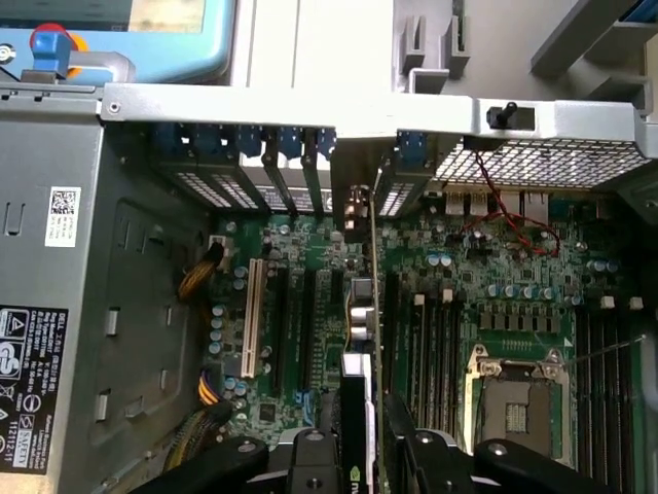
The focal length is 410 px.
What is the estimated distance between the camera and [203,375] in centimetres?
27.6

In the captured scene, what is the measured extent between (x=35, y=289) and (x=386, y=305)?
0.711ft

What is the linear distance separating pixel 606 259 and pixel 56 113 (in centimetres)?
36.2

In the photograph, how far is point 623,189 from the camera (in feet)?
0.851

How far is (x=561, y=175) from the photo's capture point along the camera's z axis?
10.05 inches

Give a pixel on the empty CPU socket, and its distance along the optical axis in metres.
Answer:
(514, 391), 0.294 metres

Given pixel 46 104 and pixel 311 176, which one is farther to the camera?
pixel 311 176

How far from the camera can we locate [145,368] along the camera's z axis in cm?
22.6

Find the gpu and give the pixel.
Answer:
(360, 329)

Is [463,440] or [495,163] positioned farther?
[463,440]

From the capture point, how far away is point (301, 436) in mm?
109

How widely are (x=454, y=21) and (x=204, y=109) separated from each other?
0.831 ft

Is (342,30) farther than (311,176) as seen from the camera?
Yes

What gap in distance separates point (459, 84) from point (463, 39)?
1.36 inches

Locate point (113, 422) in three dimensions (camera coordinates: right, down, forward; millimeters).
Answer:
(-104, 83, 194)

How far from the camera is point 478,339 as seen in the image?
11.86 inches

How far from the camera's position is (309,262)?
31.2 centimetres

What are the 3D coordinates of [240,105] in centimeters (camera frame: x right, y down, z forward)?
(-3.7, -6.1, 16.9)

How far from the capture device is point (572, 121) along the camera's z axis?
0.165 meters
